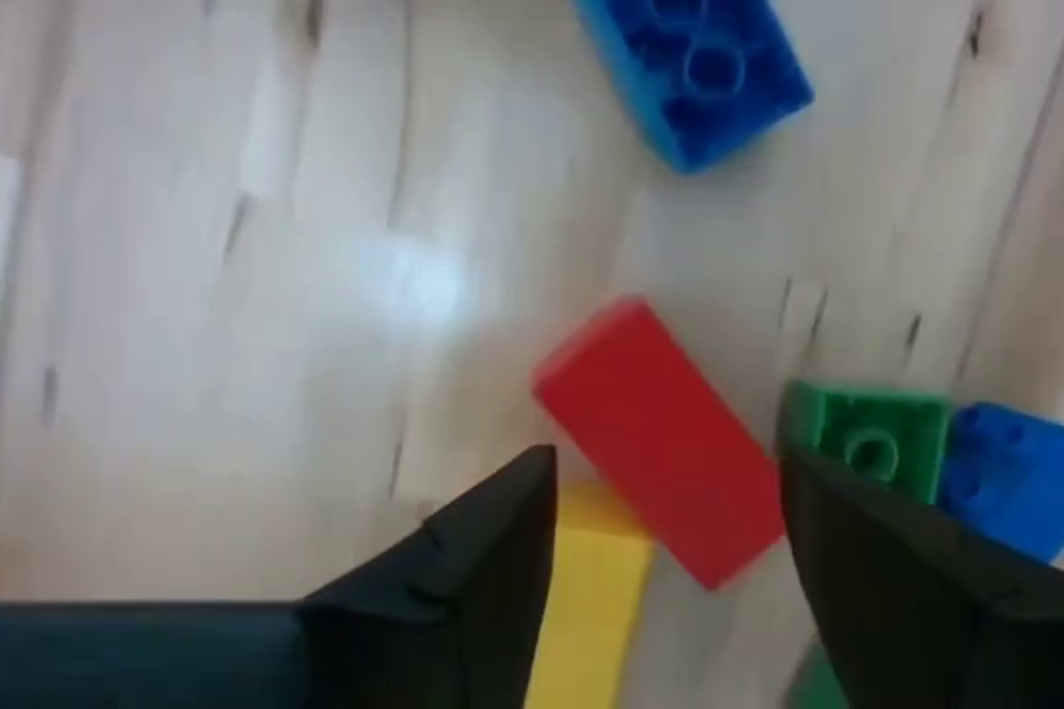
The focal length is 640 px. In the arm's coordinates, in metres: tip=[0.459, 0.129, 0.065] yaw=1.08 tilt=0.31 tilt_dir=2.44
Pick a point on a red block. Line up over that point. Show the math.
Red block: pixel (659, 442)
Going straight down, the gripper lands at: (654, 445)
Error right in the picture ≈ 0.001 m
Error up in the picture ≈ 0.002 m
Picture right, in the arm's axes = (cos(yaw), sin(yaw)) = (cos(1.08), sin(1.08)) = (0.471, 0.882)
Picture up, in the arm's axes = (-sin(yaw), cos(yaw)) = (-0.882, 0.471)
Move = error right × picture right + error up × picture up = 0.001 × (0.471, 0.882) + 0.002 × (-0.882, 0.471) = (-0.001, 0.002) m
Target = tip + move = (0.459, 0.129) + (-0.001, 0.002) = (0.458, 0.131) m
Distance to move = √((-0.001)² + 0.002²) = 0.002 m
Lined up before the move (within 0.02 m)? 0.002 < 0.02, so yes
